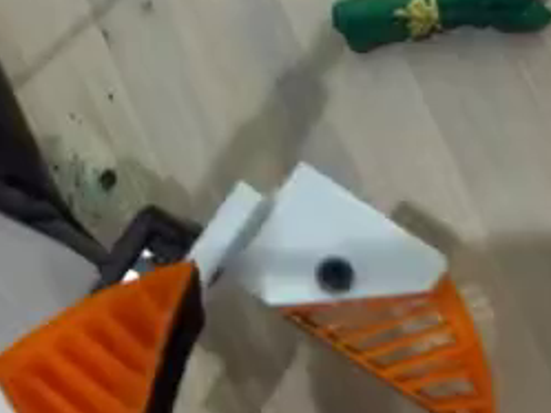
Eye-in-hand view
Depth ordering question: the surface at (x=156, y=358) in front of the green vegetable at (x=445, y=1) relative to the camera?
Yes
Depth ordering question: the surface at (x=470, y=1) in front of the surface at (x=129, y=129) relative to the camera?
Yes
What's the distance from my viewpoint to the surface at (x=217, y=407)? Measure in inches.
It's roughly 16.8 in from the lens.
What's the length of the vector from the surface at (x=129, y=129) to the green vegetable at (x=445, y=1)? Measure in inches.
I get 7.1 in.
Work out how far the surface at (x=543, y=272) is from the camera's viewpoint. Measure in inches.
It's 14.9 in away.
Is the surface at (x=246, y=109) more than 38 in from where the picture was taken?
No
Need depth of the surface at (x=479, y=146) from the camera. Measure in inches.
Roughly 15.4 in from the viewpoint.
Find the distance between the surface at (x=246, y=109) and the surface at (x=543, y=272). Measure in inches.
About 6.8 in, straight-line.
